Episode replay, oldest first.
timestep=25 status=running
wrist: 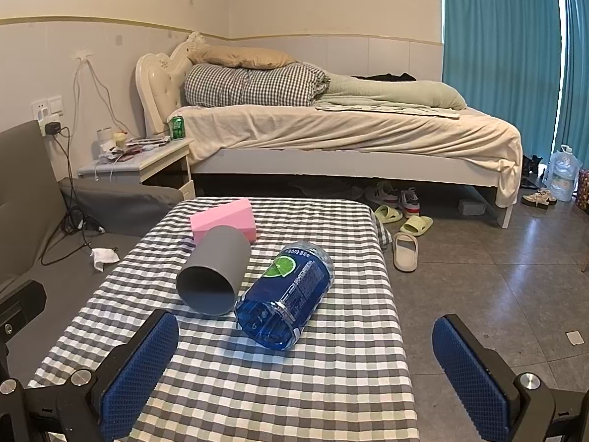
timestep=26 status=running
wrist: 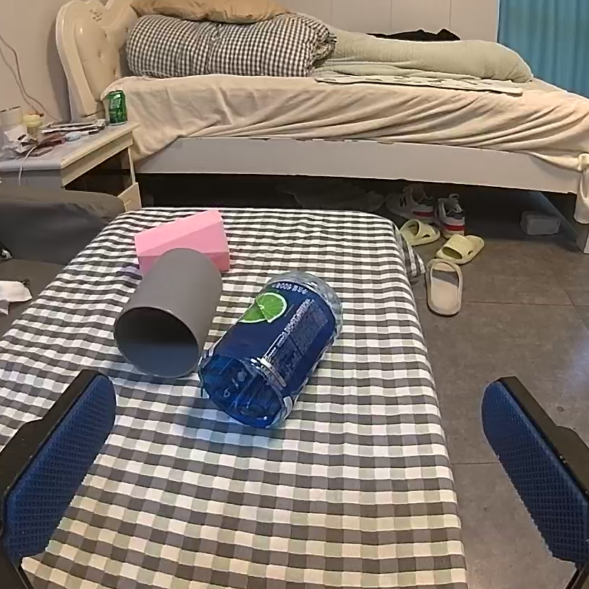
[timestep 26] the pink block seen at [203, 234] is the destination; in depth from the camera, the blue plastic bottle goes farther
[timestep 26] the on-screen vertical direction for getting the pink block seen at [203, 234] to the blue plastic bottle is down
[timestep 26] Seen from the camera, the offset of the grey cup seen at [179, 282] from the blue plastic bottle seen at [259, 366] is 70 millimeters left, 45 millimeters up and 77 millimeters forward.
